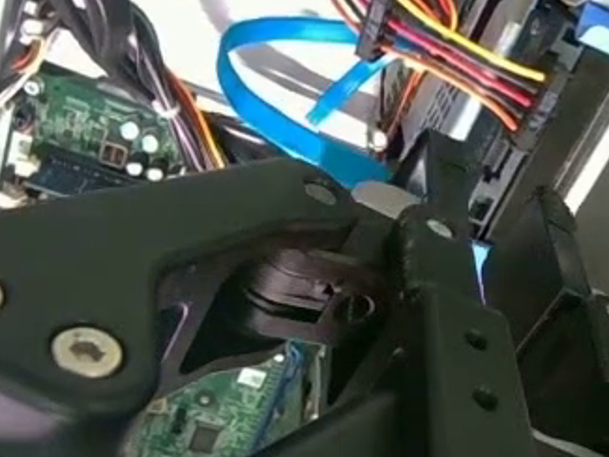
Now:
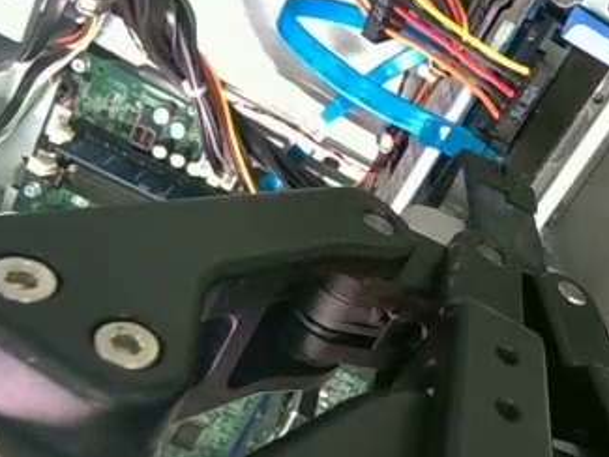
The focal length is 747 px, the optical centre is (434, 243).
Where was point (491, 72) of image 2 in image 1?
[502, 80]
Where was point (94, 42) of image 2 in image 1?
[45, 61]
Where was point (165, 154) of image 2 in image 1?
[141, 170]
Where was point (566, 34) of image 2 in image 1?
[582, 36]
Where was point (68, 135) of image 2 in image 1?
[34, 165]
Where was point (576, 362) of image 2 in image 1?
on the gripper
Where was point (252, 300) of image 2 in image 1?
on the gripper
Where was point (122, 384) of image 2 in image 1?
on the gripper
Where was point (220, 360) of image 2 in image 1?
on the gripper
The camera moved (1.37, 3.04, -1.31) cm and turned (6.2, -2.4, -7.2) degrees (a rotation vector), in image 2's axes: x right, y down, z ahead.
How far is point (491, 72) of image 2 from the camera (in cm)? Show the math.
In image 1: (502, 80)
Lens distortion: small
With the camera's turn undone = (502, 80) rotated by (-6.2, 2.4, 7.2) degrees = (547, 174)
Shift in y = 174 - 72 = 102 px
Pixels from centre = 174 - 243 = -69 px
Depth = (focal length · move down - pixels from centre · move ahead) / shift = (747 · 3.04 - (-69) · (-1.31)) / 102 = (2270.88 - 90.39) / 102 = 2180.49 / 102 = 21.4 cm
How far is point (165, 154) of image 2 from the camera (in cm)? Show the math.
In image 1: (141, 170)
Lens distortion: small
With the camera's turn undone = (141, 170) rotated by (-6.2, 2.4, 7.2) degrees = (185, 218)
Shift in y = 218 - 154 = 64 px
Pixels from centre = 218 - 243 = -25 px
Depth = (focal length · move down - pixels from centre · move ahead) / shift = (747 · 3.04 - (-25) · (-1.31)) / 64 = (2270.88 - 32.75) / 64 = 2238.13 / 64 = 35.0 cm
